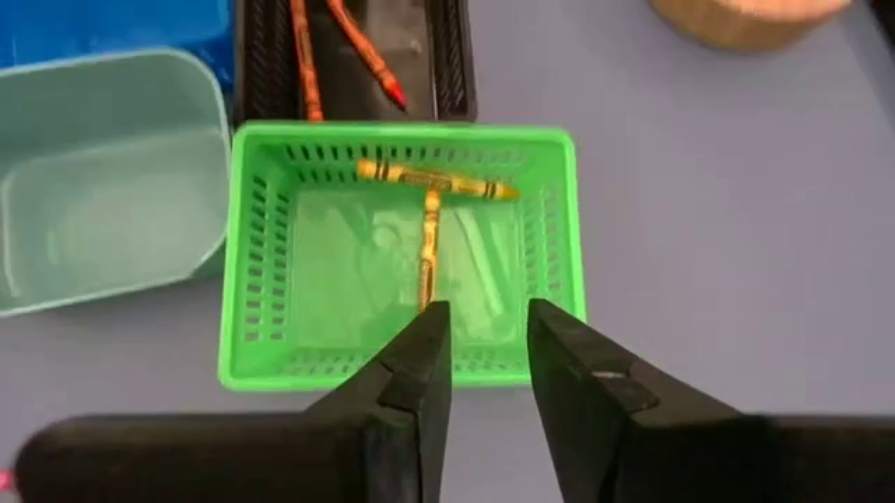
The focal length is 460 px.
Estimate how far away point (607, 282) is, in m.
0.258
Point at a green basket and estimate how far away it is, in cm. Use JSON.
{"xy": [399, 266], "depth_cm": 25.0}
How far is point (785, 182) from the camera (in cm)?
27.5
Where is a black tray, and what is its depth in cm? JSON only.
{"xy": [350, 50], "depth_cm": 27.4}
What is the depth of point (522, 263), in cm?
25.1
